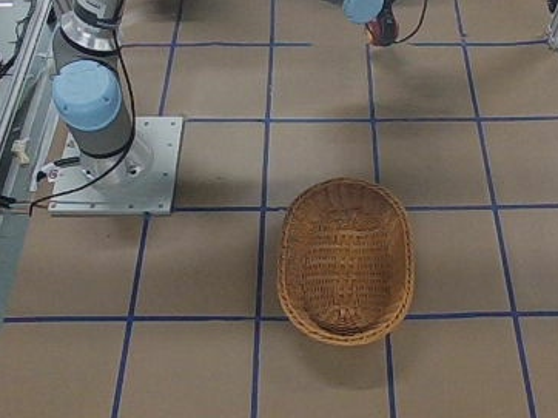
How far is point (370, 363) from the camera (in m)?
1.02
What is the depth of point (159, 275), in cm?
111.1
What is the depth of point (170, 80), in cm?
135.7
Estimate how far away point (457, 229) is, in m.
1.15
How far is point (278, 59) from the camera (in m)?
1.39
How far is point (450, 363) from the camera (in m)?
1.01
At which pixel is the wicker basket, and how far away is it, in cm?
(347, 264), 109.2 cm
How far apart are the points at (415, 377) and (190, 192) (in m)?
0.60
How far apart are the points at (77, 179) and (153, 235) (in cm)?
21.2
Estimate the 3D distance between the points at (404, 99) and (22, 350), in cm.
95.9
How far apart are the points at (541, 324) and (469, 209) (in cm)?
27.4
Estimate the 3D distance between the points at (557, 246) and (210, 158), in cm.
74.9
